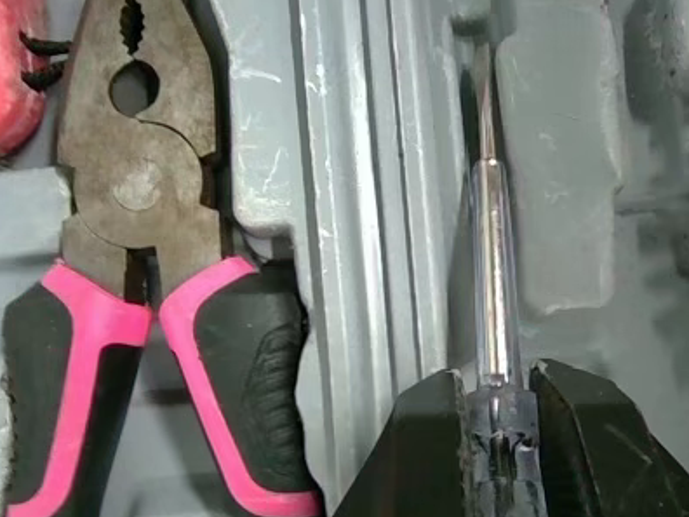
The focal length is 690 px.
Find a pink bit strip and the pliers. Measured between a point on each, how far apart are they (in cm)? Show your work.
Pink bit strip: at (107, 321), depth ≈ 10.9 cm
Pliers: at (230, 312), depth ≈ 10.9 cm
Offset across the image ≈ 2.0 cm
Depth offset = 10.9 - 10.9 = 0.0 cm
Straight-line distance = √(offset across the image² + depth offset²) = √(2.0² + 0.0²) = 2.0 cm
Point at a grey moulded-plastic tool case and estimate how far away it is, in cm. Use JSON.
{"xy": [338, 11], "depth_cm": 11.4}
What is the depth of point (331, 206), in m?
0.112
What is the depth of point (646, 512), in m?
0.067
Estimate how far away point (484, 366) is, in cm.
9.9
